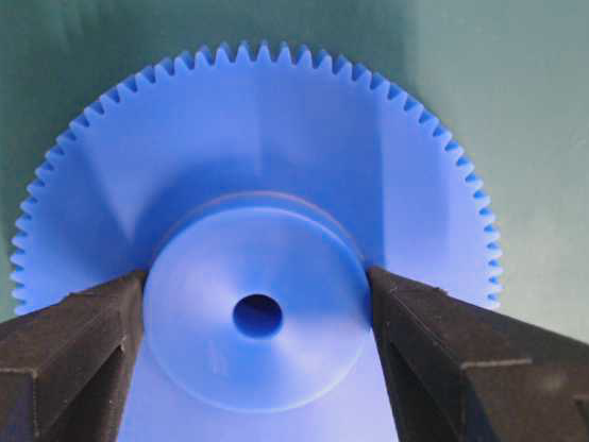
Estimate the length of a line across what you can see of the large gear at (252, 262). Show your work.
Physical size ~ 12.4 cm
Edge pixels: (15, 267), (499, 257)
Size in pixels = sqrt((499 - 15)**2 + (267 - 257)**2) = 484 px
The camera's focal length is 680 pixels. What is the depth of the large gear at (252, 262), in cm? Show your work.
Distance from the camera = focal length * physical size / size in pixels = 680 * 12.4 / 484 = 17.4 cm
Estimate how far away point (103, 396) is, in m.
0.137
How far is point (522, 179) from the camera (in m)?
0.178
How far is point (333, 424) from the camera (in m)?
0.188
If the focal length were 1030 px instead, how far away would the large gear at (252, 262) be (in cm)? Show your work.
Distance from the camera = focal length * physical size / size in pixels = 1030 * 12.4 / 484 = 26.4 cm
